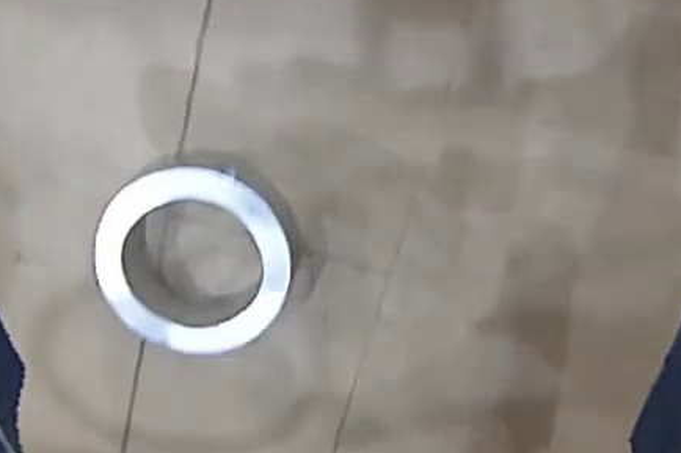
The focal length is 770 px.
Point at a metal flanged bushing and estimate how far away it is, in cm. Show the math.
Position in the image: (163, 312)
Edges: (94, 260), (295, 260)
Size in pixels = 295 - 94 = 201 px
Actual size ~ 5.0 cm
Distance = focal length * actual size / size in pixels = 770 * 5.0 / 201 = 19.2 cm
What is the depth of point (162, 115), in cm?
20.0
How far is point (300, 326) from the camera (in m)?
0.214
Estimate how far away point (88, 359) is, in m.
0.221
